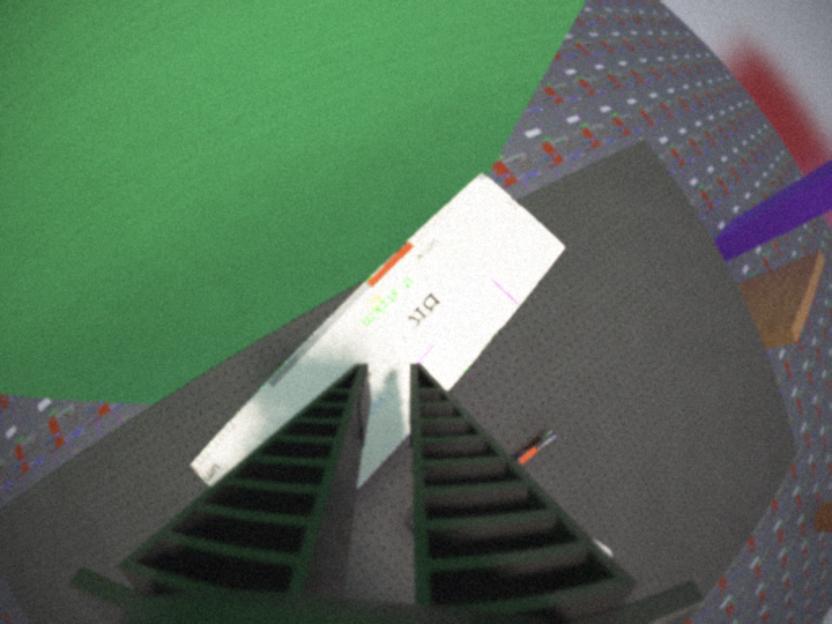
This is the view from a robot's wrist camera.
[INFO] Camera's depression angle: 74 deg
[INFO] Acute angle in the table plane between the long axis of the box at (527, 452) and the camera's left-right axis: 34 deg
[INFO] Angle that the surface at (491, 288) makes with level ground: 0 deg
